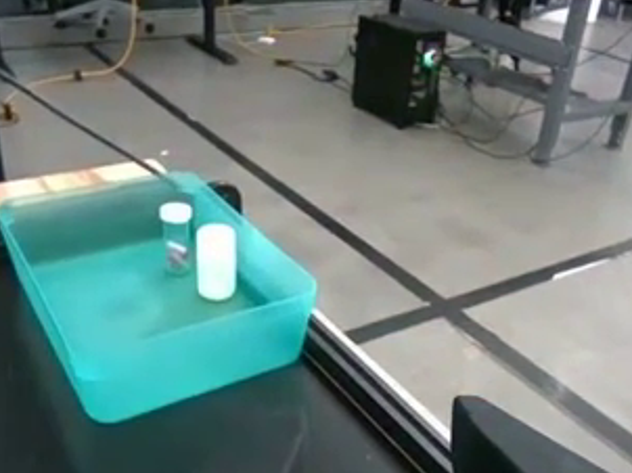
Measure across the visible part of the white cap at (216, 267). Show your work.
Actual span ≈ 6.7 cm
Endpoints: (216, 224), (216, 300)
Apparent span = 300 - 224 = 76 px
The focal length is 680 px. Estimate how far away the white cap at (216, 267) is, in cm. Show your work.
Distance = focal length × actual span / apparent span = 680 × 6.7 / 76 = 59.9 cm
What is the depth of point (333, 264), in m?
2.324
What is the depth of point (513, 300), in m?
2.213
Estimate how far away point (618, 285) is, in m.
2.336
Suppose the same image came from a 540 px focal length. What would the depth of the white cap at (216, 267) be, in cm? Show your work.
Distance = focal length × actual span / apparent span = 540 × 6.7 / 76 = 47.6 cm
